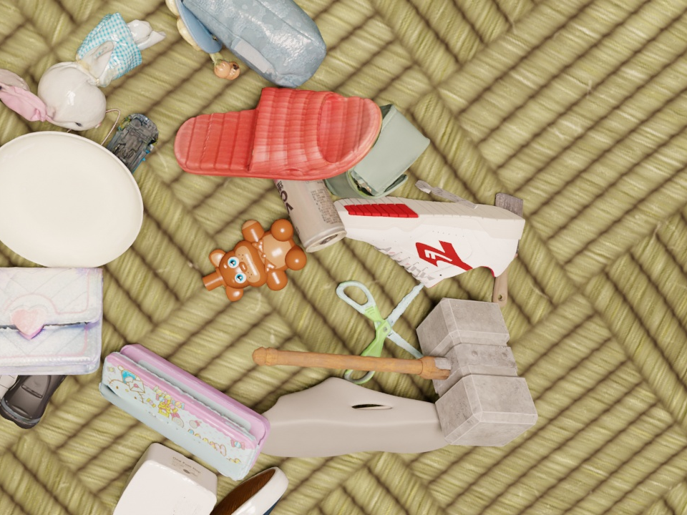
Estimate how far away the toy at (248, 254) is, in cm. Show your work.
Edges: (208, 258), (306, 258)
Real size across the view ≈ 12.0 cm
Size in pixels = 306 − 208 = 98 px
Focal length ≈ 660 px
Distance from the camera = focal length × real size ÷ size in pixels = 660 × 12.0 ÷ 98 = 80.8 cm
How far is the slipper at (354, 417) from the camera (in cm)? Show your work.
Edges: (266, 418), (436, 411)
Real size across the view ≈ 21.8 cm
Size in pixels = √((436 − 266)² + (418 − 411)²) = 170 px
Distance from the camera = focal length × real size ÷ size in pixels = 660 × 21.8 ÷ 170 = 84.6 cm
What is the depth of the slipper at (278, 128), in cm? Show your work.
Edges: (179, 127), (376, 139)
Real size across the view ≈ 21.9 cm
Size in pixels = √((376 − 179)² + (139 − 127)²) = 197 px
Distance from the camera = focal length × real size ÷ size in pixels = 660 × 21.9 ÷ 197 = 73.4 cm
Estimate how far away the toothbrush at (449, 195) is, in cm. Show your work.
Edges: (415, 183), (475, 207)
Real size across the view ≈ 7.4 cm
Size in pixels = √((475 − 415)² + (207 − 183)²) = 65 px
Distance from the camera = focal length × real size ÷ size in pixels = 660 × 7.4 ÷ 65 = 75.1 cm
